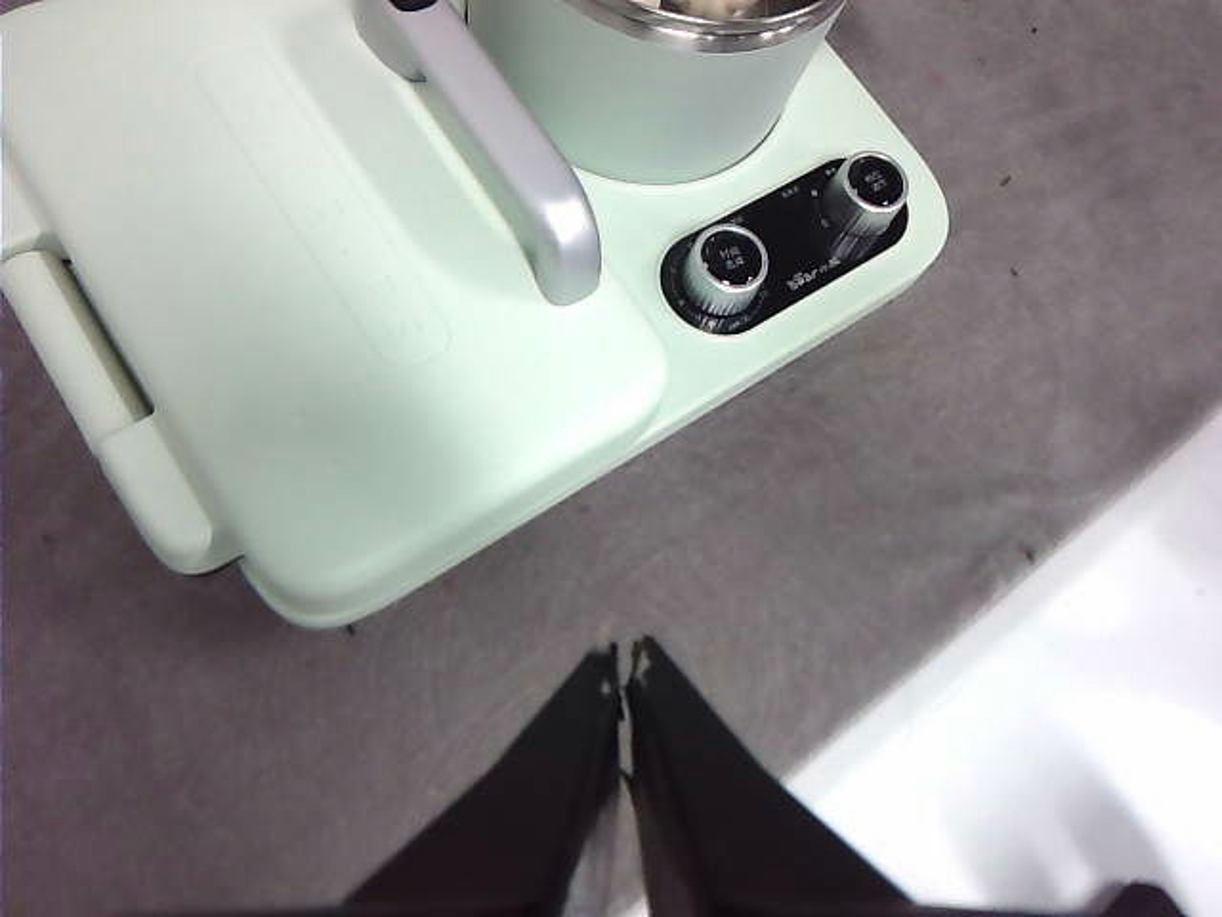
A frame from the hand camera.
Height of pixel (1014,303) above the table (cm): 0.0
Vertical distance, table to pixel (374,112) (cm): 8.9
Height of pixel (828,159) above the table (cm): 5.7
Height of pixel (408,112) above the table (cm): 9.0
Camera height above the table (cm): 37.2
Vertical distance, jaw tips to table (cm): 24.9
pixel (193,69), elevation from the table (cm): 8.9
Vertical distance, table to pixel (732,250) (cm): 7.6
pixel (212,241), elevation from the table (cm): 8.7
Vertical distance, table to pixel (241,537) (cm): 8.0
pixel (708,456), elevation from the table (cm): 0.0
